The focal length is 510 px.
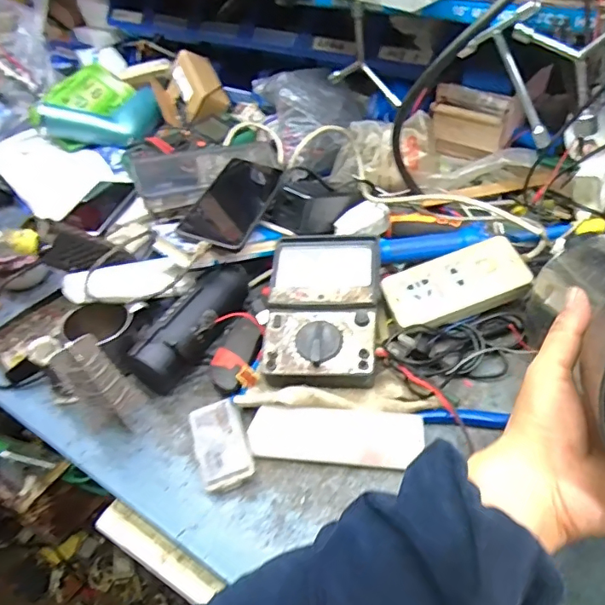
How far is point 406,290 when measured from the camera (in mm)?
541

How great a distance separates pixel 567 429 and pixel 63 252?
1.626 feet

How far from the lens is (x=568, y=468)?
29.5cm

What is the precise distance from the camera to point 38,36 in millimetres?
1012

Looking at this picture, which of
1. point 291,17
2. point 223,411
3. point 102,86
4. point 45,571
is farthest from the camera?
point 45,571

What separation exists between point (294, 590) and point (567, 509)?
0.554 feet

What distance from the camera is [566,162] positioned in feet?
1.992

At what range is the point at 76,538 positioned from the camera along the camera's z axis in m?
1.242

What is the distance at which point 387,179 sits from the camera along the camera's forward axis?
694 mm

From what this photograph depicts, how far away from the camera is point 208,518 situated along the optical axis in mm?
431

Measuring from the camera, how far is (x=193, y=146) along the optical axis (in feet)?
2.483

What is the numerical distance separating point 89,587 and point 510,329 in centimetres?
116.0

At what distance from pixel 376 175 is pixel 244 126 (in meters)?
0.237

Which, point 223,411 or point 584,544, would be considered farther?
point 223,411

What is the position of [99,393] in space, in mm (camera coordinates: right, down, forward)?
(-181, 81, 460)

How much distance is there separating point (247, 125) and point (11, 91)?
0.514 m

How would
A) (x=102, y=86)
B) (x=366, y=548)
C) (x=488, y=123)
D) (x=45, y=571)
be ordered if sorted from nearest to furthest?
(x=366, y=548) → (x=488, y=123) → (x=102, y=86) → (x=45, y=571)

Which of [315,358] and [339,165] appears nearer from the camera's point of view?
[315,358]

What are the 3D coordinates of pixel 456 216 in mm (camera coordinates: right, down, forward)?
(202, -113, 658)

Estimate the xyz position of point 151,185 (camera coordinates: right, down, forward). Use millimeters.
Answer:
(-198, -154, 678)

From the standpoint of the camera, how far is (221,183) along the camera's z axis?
1012 mm

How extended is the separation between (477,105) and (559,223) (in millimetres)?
200
